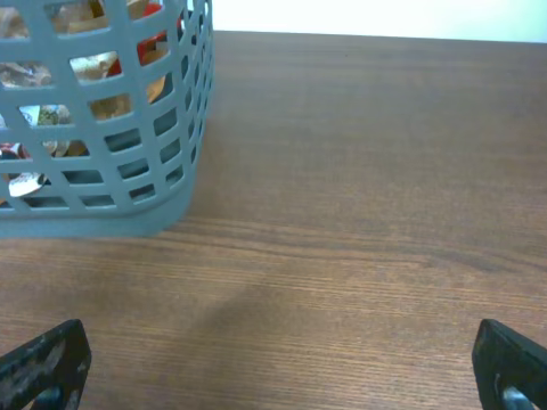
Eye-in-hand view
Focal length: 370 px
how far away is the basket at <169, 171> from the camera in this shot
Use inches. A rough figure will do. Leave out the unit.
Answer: 10
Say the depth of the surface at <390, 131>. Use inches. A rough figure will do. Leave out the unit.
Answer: 15
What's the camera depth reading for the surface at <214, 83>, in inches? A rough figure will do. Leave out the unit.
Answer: 18
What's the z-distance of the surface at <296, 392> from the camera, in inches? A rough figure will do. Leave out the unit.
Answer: 8
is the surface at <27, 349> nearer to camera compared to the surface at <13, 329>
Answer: yes
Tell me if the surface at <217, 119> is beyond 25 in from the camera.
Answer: no
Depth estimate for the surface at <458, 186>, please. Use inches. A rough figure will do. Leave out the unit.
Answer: 13
